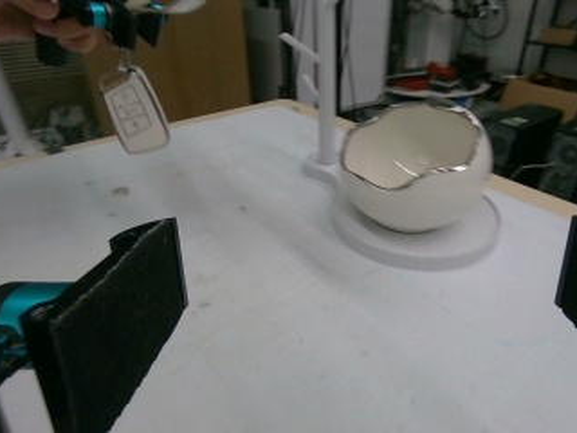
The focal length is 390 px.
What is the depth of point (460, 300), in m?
0.304
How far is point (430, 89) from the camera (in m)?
2.882
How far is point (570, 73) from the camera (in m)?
2.670
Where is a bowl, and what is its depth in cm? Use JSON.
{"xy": [417, 154], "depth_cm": 39.9}
